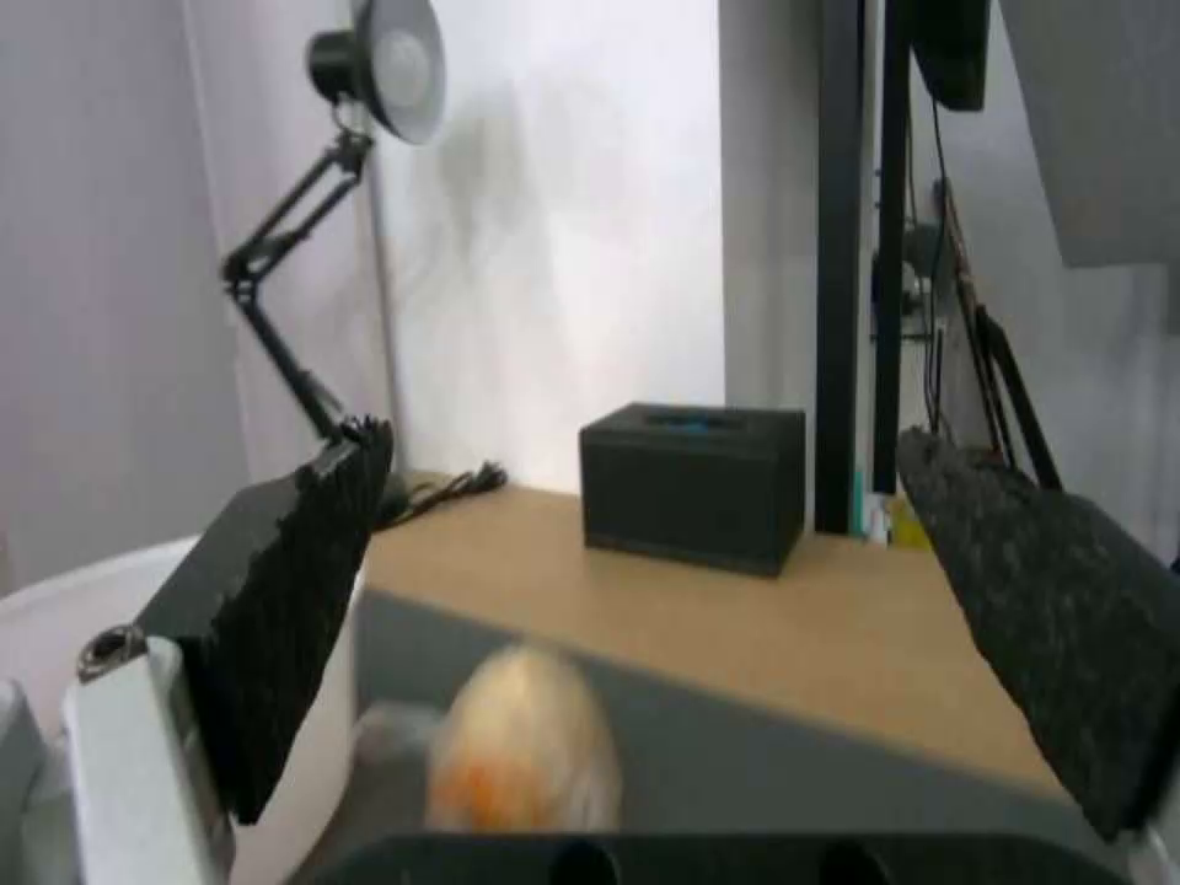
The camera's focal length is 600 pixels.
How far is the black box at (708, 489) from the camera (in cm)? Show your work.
Real size ~ 22.1 cm
Opposite edges: (582, 483), (804, 494)
Size in the image = sqrt((804 - 582)**2 + (494 - 483)**2) = 222 px
Depth = focal length * real size / size in the image = 600 * 22.1 / 222 = 59.7 cm
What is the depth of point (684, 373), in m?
0.685
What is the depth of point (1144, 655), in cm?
7.1
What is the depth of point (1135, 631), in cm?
7.2
